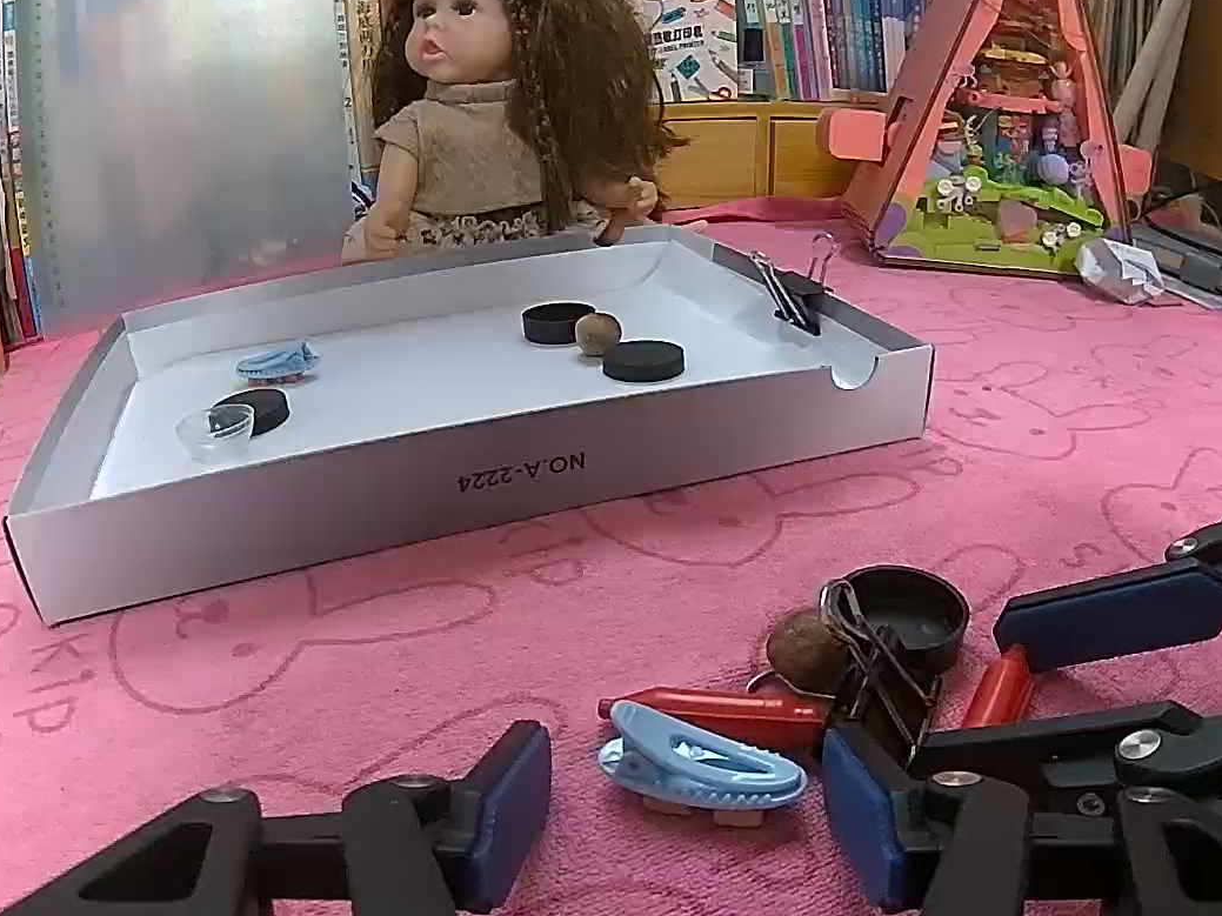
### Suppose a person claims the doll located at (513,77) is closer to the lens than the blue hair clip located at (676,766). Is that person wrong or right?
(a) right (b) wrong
(b)

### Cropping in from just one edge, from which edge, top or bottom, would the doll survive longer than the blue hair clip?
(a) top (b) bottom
(b)

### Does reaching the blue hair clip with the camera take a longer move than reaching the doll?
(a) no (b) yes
(a)

